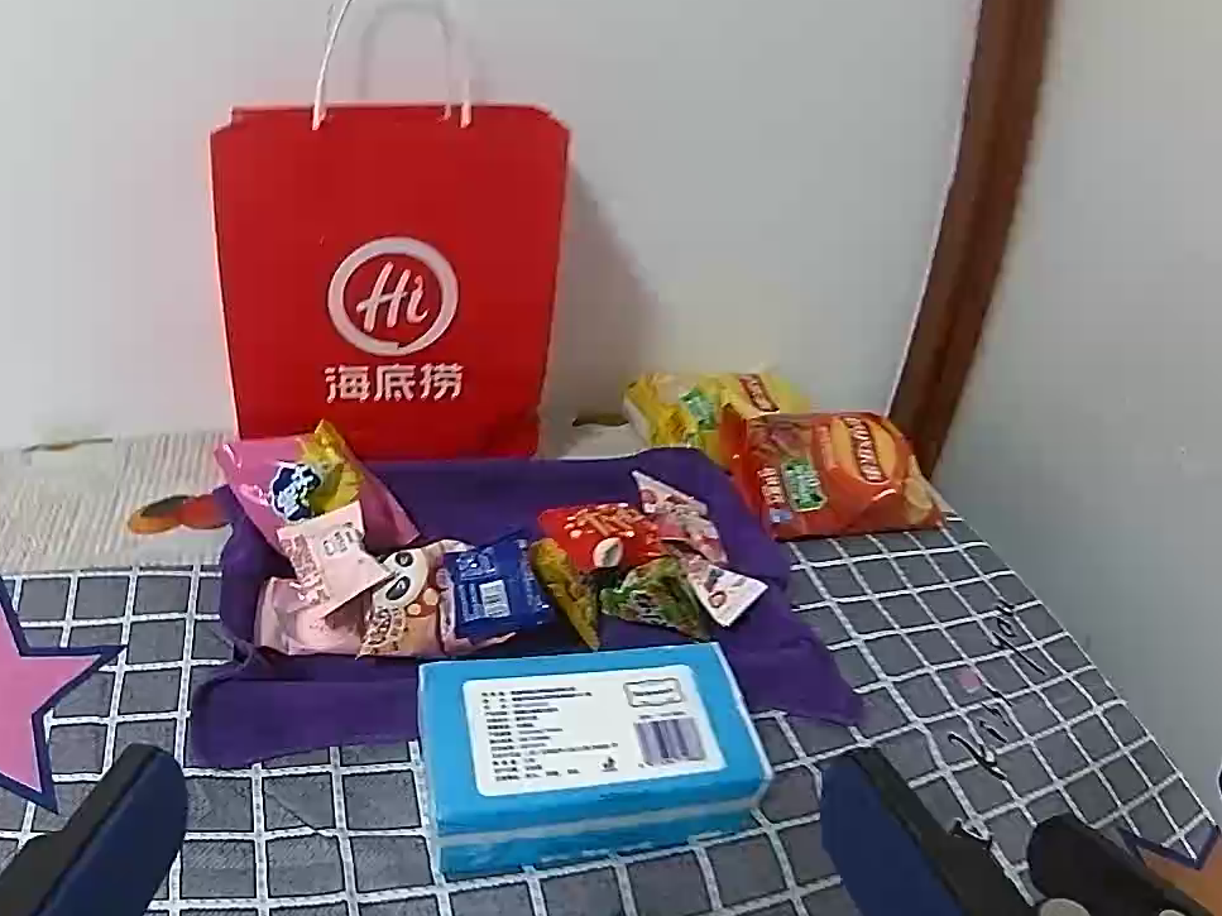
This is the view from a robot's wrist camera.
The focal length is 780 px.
- the red paper bag at pixel (387, 245) depth from viewpoint: 18.4 in
- proximity winner the white barcode label at pixel (576, 729) vs the blue packet at pixel (499, 599): the white barcode label
- width across the blue packet at pixel (499, 599): 1.8 in
